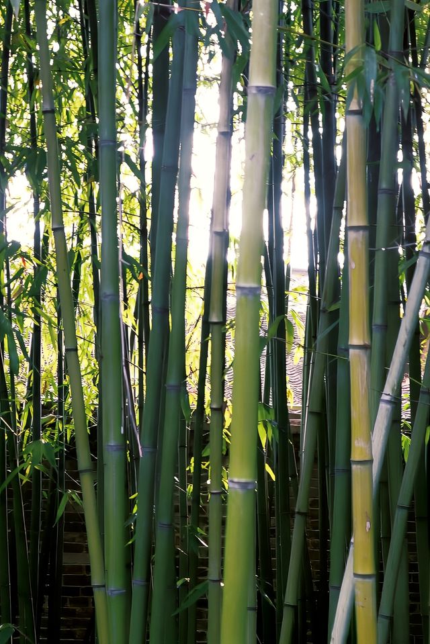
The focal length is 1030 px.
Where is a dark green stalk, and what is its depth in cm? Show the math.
Position in the image: (68, 329)
Endpoints: (39, 0), (101, 639)
Size in the image = sqrt((101 - 39)**2 + (639 - 0)**2) = 642 px
Physical size ~ 177.9 cm
Distance from the camera = focal length * physical size / size in the image = 1030 * 177.9 / 642 = 285.4 cm
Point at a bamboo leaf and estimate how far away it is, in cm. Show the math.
Position in the image: (167, 33)
Endpoints: (152, 62), (181, 12)
Size in the image = sqrt((181 - 152)**2 + (62 - 12)**2) = 58 px
Physical size ~ 16.0 cm
Distance from the camera = focal length * physical size / size in the image = 1030 * 16.0 / 58 = 284.1 cm
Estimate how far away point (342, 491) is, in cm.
298.0
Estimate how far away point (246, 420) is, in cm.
224.3
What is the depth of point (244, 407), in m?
2.244
